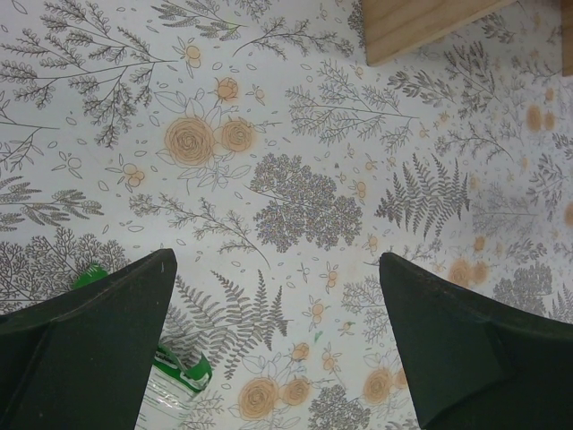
1. The spot at pixel x=111, y=227 to the bag near x=176, y=381, how far?
0.124 meters
2. The spot at pixel x=212, y=253 to the spot at pixel x=47, y=53, how far?
0.185 meters
3. The spot at pixel x=105, y=20 to the spot at pixel x=344, y=399, how far?
0.404 meters
